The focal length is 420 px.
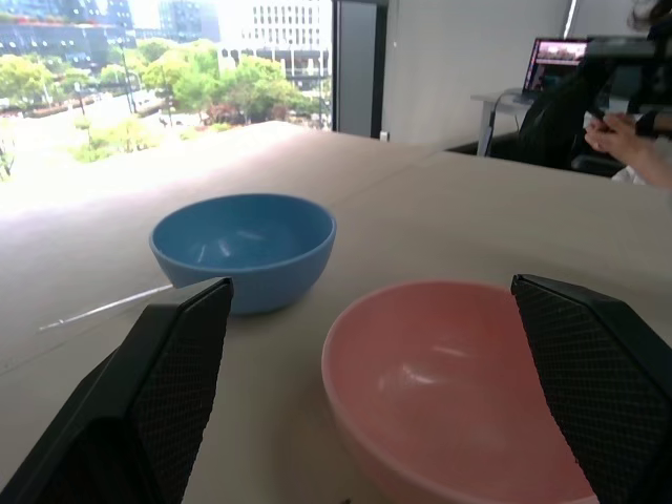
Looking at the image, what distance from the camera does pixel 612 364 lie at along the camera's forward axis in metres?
0.07

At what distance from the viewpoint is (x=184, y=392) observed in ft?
0.24

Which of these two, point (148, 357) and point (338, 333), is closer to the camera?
point (148, 357)

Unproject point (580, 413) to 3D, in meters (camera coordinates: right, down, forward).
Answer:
(0.045, 0.029, 0.075)

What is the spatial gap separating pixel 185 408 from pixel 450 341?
20.9cm

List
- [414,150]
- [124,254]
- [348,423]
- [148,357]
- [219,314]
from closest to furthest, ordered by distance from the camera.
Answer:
[148,357], [219,314], [348,423], [124,254], [414,150]

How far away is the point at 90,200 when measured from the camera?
51.3cm

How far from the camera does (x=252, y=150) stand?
713mm

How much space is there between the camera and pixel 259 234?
377mm

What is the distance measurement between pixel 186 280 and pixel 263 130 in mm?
626

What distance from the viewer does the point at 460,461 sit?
19.1cm

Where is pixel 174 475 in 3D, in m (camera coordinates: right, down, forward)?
(-0.026, 0.036, 0.068)

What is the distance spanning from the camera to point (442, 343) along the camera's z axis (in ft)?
0.84

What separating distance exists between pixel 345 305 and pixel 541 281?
0.22 m

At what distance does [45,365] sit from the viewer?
0.849ft

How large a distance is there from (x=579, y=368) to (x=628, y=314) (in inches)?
0.51

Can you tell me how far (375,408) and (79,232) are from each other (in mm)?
370

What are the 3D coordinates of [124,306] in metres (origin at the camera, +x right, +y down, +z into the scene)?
(-0.161, 0.041, 0.315)

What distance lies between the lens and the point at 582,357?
0.248 ft

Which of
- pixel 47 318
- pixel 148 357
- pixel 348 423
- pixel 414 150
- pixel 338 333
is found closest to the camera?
pixel 148 357

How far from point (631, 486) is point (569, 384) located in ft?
0.06

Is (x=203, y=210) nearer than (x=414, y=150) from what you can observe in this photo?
Yes

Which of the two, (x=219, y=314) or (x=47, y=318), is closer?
(x=219, y=314)
